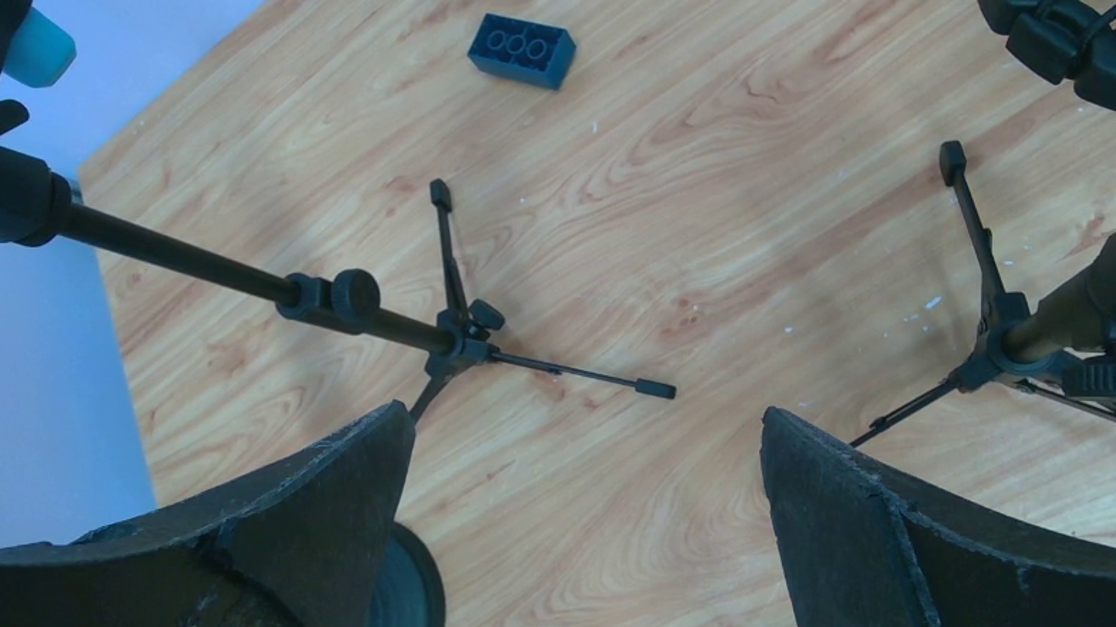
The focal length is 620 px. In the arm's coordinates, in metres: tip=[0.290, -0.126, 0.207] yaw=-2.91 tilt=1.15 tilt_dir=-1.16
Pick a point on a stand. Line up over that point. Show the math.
Stand: at (1106, 313)
Going straight down, the gripper lands at: (718, 458)
Offset right in the picture ≈ 0.120 m
Offset up in the picture ≈ 0.025 m
Picture right, in the arm's axes = (cos(yaw), sin(yaw)) = (cos(-2.91), sin(-2.91)) = (-0.973, -0.230)
Picture up, in the arm's axes = (-sin(yaw), cos(yaw)) = (0.230, -0.973)
Move = offset right × picture right + offset up × picture up = 0.120 × (-0.973, -0.230) + 0.025 × (0.230, -0.973) = (-0.111, -0.052) m
New position = tip + move = (0.290, -0.126) + (-0.111, -0.052) = (0.179, -0.178) m
Length of the move = √((-0.111)² + (-0.052)²) = 0.123 m
Lined up before moving (within 0.02 m)? 0.123 ≥ 0.02, so no
